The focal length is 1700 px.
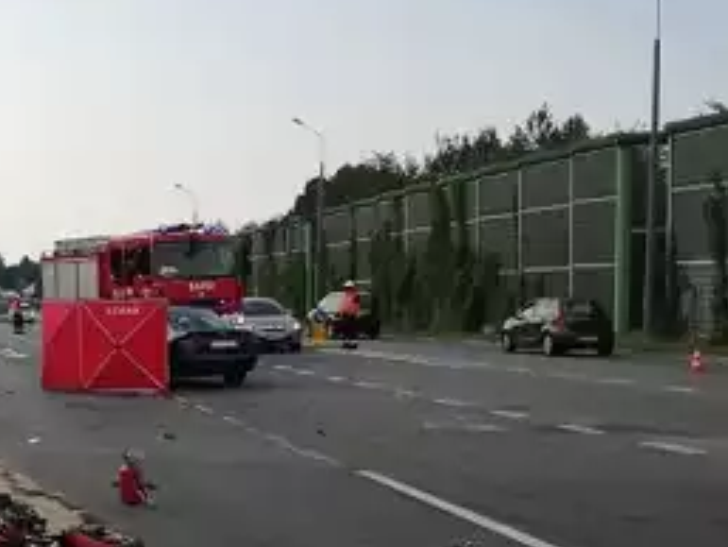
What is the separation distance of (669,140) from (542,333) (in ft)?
32.5

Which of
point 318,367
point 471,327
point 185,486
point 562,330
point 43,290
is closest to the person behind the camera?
point 185,486

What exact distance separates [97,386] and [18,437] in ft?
30.4

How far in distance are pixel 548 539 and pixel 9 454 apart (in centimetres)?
736

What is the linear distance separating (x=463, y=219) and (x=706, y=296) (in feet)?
61.9

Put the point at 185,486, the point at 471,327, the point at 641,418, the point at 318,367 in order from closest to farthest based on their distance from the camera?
the point at 185,486 → the point at 641,418 → the point at 318,367 → the point at 471,327

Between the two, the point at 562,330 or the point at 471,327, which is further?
the point at 471,327

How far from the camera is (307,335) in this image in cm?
6183

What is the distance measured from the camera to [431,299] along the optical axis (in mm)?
67959

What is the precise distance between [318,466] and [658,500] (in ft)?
12.1

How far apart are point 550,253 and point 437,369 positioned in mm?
25244

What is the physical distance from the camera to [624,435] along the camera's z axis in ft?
63.9

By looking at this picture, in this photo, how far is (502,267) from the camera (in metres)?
63.3

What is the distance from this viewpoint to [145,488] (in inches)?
513

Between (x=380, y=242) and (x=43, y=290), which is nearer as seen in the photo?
(x=43, y=290)

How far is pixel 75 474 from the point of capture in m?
15.1

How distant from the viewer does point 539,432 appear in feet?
64.8

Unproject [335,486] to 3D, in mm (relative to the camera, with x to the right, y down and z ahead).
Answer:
(-240, 1797, 14393)

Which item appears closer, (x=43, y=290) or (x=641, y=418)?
(x=641, y=418)

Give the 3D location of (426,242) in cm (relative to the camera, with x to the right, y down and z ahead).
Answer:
(246, -124, 6946)

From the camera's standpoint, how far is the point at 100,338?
2817cm

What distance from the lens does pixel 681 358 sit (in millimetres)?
42130

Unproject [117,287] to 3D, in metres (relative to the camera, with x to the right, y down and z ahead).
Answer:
(-6.45, 0.37, 44.24)
